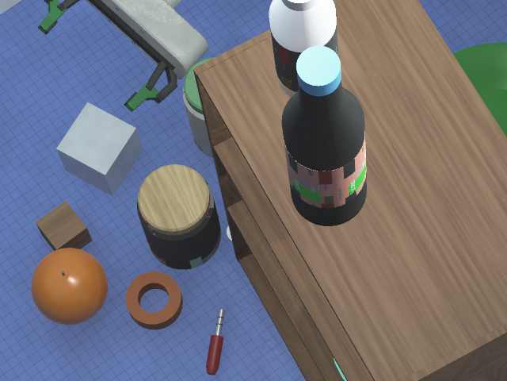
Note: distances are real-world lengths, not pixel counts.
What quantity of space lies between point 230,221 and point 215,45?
27.9 centimetres

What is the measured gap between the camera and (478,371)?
1.512 metres

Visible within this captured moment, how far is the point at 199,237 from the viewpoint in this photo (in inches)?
74.94

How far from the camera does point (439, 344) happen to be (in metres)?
1.451

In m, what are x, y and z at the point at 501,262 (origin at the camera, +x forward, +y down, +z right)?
(1.472, 0.056, 0.192)

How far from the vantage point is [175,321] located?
77.05 inches

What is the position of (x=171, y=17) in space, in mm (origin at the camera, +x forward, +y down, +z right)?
(1959, -178, -84)

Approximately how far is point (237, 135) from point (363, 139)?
0.169 m

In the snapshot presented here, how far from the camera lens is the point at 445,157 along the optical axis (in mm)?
1507

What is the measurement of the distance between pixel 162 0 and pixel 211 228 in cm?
24.3

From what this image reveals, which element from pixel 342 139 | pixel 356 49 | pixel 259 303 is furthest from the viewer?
pixel 259 303

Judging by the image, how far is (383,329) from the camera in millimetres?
1459

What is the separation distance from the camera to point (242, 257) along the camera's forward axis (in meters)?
1.969

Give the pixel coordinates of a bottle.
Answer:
(325, 142)

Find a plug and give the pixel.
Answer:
[215,346]

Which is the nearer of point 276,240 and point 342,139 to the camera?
point 342,139

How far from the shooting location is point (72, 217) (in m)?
1.966

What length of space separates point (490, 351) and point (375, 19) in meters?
0.289
